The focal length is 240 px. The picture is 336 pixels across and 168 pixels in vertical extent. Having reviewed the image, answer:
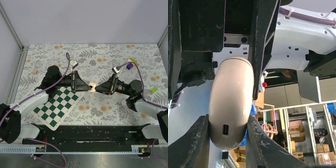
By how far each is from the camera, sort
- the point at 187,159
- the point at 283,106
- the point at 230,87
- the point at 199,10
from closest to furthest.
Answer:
the point at 187,159
the point at 230,87
the point at 199,10
the point at 283,106

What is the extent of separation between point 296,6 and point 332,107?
12.377 feet

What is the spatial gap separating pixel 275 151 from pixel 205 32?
14.9 centimetres

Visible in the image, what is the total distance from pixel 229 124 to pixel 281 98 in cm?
450.6

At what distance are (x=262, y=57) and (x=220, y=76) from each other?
0.049m

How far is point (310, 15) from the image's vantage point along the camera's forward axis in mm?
394

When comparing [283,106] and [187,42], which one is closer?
[187,42]

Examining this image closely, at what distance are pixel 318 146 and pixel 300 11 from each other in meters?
3.855

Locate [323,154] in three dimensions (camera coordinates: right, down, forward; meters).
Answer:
(1.097, 1.093, 3.752)

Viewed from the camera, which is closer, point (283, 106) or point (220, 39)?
point (220, 39)

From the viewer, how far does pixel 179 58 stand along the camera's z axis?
0.568 ft

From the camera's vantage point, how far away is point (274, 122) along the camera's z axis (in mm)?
4275

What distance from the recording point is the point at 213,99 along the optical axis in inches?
4.78

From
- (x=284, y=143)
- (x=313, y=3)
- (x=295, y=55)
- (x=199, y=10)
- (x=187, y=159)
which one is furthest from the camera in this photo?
(x=284, y=143)

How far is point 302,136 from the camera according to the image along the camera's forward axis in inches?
163.45

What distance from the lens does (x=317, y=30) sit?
1.298 ft

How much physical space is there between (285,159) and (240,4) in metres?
0.159

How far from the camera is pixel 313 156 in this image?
3.961 metres

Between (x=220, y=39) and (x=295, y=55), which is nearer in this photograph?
(x=220, y=39)

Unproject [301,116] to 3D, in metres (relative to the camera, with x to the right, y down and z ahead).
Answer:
(0.889, 0.593, 4.423)

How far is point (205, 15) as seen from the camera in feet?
0.662

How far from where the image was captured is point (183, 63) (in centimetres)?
47.5

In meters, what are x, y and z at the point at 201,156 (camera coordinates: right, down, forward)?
(-0.021, 0.029, 0.093)
